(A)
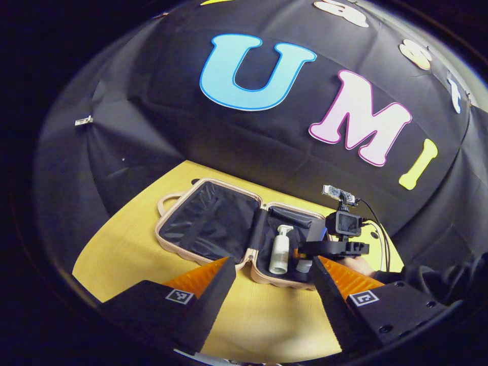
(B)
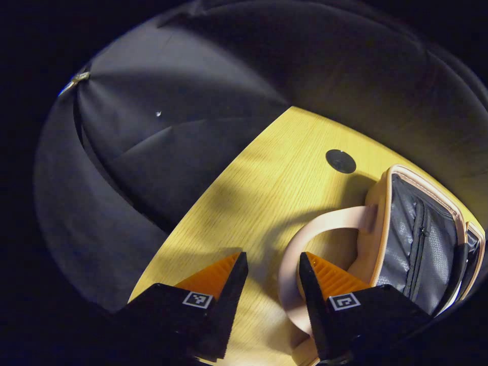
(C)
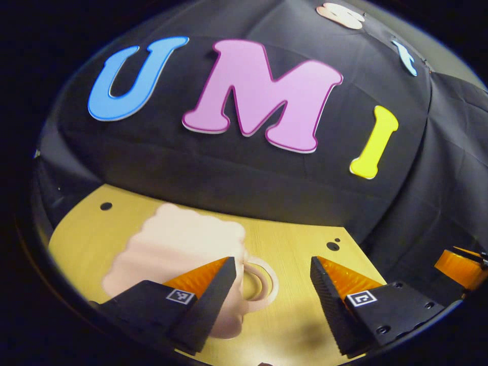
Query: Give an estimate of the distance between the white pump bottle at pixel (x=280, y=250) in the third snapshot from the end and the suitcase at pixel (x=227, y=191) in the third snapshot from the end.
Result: 28.3 centimeters
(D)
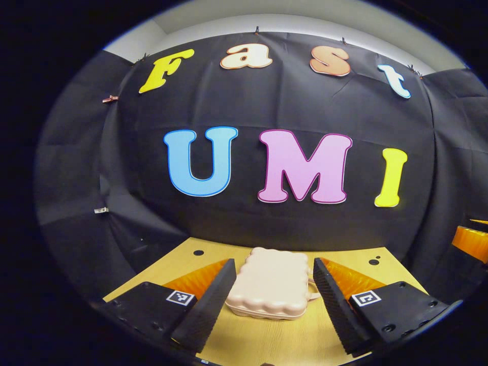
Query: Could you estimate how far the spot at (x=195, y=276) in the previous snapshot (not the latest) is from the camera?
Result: 10.2 centimeters
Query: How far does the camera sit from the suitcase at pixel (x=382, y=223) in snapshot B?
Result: 10.0 centimeters
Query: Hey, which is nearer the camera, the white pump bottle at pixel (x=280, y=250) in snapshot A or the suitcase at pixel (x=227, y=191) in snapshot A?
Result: the white pump bottle
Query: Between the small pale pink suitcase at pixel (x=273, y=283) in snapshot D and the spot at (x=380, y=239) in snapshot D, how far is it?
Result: 66.5 centimeters
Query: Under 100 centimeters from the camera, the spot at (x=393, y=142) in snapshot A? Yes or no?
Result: yes
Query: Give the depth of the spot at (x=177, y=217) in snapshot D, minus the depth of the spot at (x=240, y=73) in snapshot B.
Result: 59.2 centimeters
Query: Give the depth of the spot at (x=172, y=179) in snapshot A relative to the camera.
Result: 62.3 centimeters
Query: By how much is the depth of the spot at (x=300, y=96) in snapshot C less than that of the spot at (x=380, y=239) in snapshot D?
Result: 22.5 centimeters
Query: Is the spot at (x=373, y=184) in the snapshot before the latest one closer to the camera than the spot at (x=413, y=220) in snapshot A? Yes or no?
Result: yes
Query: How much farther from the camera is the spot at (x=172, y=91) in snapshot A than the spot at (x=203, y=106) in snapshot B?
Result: 17.2 centimeters
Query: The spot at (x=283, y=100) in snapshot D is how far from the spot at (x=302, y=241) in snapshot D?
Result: 72.8 centimeters
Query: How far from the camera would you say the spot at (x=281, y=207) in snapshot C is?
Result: 56.2 centimeters
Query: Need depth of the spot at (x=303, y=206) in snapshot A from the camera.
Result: 68.4 centimeters
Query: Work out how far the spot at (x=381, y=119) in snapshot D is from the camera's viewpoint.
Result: 49.9 centimeters
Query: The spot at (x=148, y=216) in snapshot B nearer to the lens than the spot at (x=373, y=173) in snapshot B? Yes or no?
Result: no
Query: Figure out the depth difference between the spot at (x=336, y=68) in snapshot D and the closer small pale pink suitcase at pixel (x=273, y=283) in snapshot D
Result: 12.0 centimeters
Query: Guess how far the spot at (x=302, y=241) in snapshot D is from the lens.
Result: 70.2 centimeters
